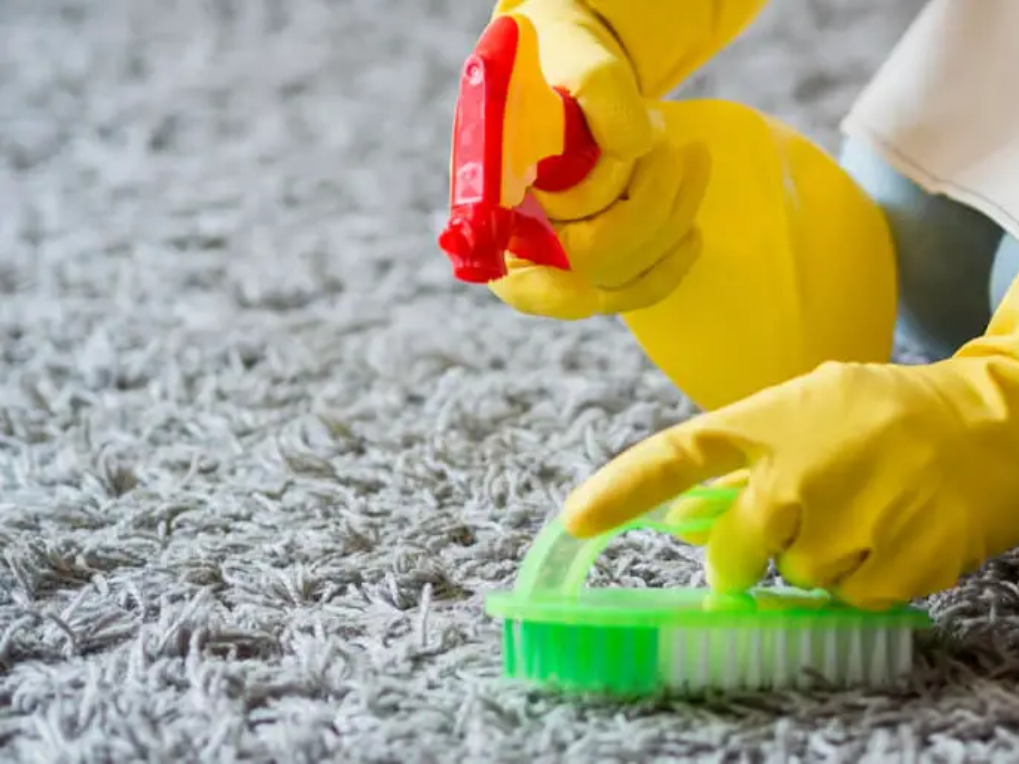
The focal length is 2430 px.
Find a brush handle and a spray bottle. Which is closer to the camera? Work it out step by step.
Brush handle: at (579, 555), depth ≈ 87.2 cm
Spray bottle: at (747, 220), depth ≈ 104.5 cm
Comparison: 87.2 < 104.5
Closer: brush handle
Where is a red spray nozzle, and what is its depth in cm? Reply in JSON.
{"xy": [509, 155], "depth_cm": 88.8}
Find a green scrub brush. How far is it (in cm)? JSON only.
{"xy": [686, 626], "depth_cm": 84.1}
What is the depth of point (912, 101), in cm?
110.0
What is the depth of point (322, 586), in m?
0.961
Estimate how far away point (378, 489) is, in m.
1.073
